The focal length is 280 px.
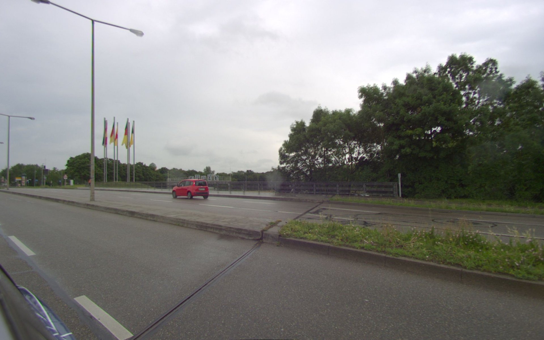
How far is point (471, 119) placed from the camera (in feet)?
55.0

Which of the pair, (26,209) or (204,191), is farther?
(204,191)

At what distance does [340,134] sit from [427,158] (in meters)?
6.23

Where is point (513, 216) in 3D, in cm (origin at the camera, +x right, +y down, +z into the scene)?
(1133, 211, 1301)

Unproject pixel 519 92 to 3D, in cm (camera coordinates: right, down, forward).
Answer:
(1532, -454, 1719)

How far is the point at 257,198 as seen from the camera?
23095 millimetres

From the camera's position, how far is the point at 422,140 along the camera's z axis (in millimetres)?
18252

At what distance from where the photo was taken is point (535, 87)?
608 inches

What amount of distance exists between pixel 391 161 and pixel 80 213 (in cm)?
1928

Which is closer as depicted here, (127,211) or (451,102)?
(127,211)

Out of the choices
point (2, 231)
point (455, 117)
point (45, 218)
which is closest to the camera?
point (2, 231)

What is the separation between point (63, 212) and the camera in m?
12.9

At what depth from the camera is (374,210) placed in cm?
1395

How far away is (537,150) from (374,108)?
383 inches

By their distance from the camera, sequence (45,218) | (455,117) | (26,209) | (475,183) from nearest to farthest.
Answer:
(45,218) < (26,209) < (455,117) < (475,183)

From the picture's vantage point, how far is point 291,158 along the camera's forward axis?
28.2 metres

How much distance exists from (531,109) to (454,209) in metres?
7.86

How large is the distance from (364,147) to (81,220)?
1003 inches

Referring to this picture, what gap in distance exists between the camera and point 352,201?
18.0 m

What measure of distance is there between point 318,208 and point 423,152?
902 cm

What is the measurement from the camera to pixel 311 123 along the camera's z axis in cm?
2556

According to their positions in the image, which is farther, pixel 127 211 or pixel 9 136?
pixel 9 136

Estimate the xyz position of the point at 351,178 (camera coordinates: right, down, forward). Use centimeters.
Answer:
(677, 78, 2288)
